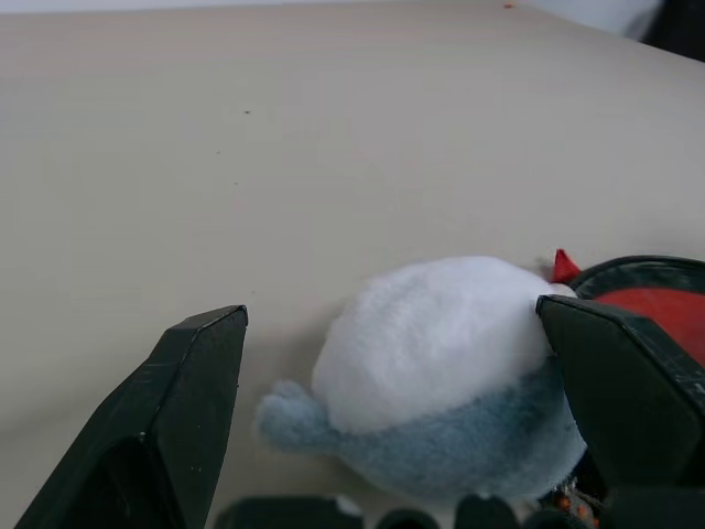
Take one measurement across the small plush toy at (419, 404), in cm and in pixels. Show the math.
Real span ≈ 5.2 cm
Edges: (415, 265), (422, 498)
Span in pixels = √((422 − 415)² + (498 − 265)²) = 233 px
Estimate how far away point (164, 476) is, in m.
0.060
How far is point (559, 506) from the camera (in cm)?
10.4
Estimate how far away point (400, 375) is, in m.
0.088
